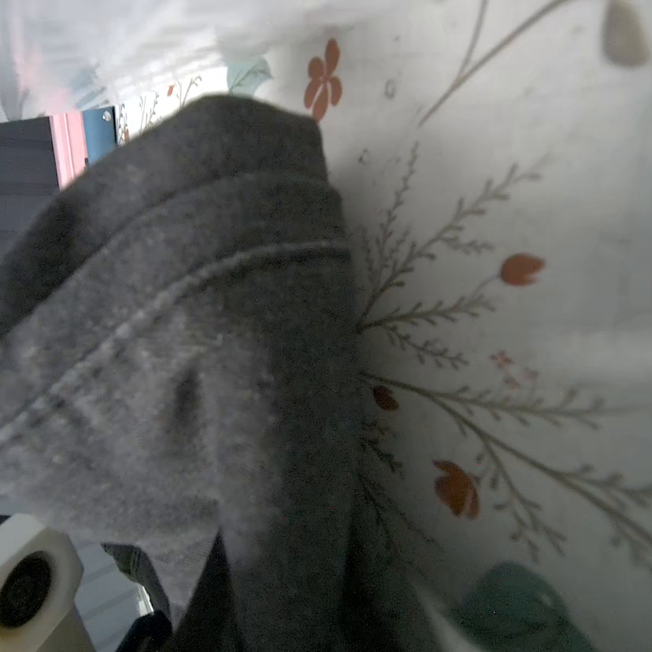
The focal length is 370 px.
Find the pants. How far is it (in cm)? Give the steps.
Pixel: (149, 338)
Endpoints: (63, 190), (341, 583)
Span in pixels = √((341 - 63)² + (583 - 190)²) = 481 px
Real span ≈ 8.0 cm
Depth = focal length × real span / span in pixels = 370 × 8.0 / 481 = 6.2 cm
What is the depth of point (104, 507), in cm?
7.2
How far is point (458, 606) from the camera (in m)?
0.09
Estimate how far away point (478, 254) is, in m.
0.07
